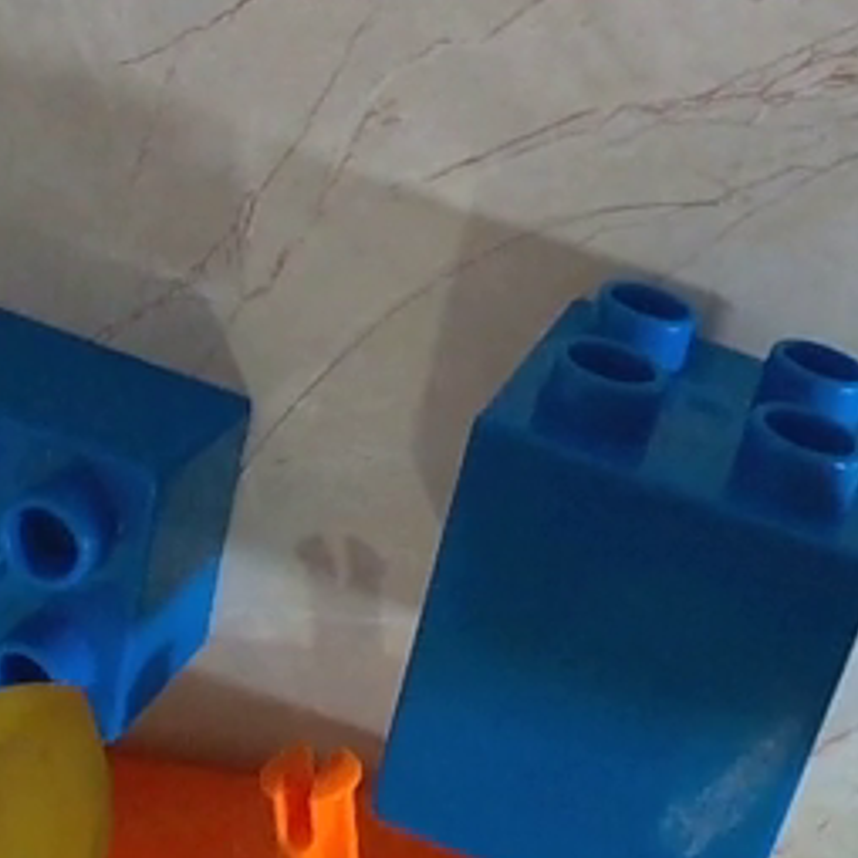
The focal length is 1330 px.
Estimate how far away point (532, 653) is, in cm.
10.2
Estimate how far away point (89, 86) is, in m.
0.134
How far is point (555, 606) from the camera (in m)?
0.101
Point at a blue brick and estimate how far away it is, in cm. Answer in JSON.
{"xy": [663, 535], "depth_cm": 9.7}
